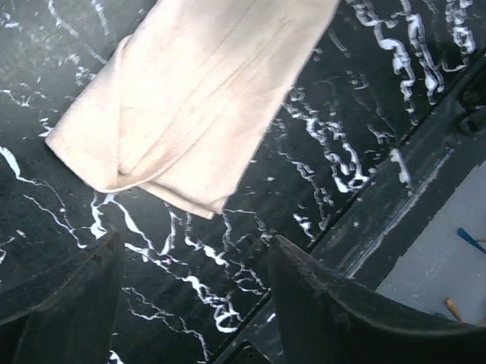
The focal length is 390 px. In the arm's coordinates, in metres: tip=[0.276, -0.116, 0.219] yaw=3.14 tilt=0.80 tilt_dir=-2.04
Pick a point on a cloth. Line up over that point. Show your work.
Cloth: at (158, 131)
Going straight down, the gripper lands at: (102, 177)
Offset right in the image ≈ 0.050 m
Offset up in the image ≈ 0.034 m
Image right, in the arm's axes = (cos(yaw), sin(yaw)) = (cos(3.14), sin(3.14)) = (-1.000, 0.002)
Image up, in the arm's axes = (-sin(yaw), cos(yaw)) = (-0.002, -1.000)
Move = offset right * image right + offset up * image up = 0.050 * (-1.000, 0.002) + 0.034 * (-0.002, -1.000) = (-0.050, -0.034) m
Target = tip + move = (0.276, -0.116) + (-0.050, -0.034) = (0.226, -0.150) m
Distance to move = sqrt((-0.050)^2 + (-0.034)^2) = 0.060 m
Lined up before the move (within 0.02 m)? 0.060 >= 0.02, so no
